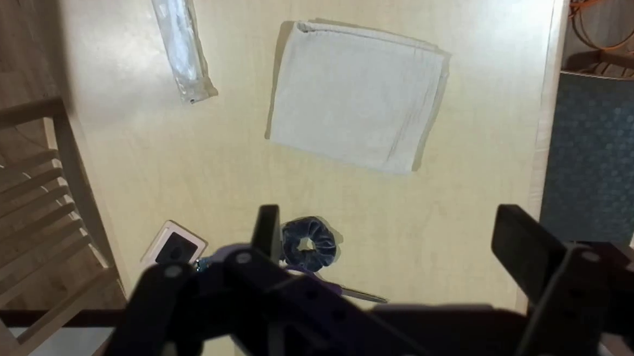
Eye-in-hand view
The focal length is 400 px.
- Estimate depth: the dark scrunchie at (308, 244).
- 693 mm
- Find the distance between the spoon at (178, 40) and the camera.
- 571 mm
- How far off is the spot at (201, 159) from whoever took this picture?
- 652 mm
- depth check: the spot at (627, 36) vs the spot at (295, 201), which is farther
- the spot at (627, 36)
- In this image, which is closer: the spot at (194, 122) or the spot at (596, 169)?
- the spot at (194, 122)
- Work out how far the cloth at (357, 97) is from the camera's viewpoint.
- 577 mm
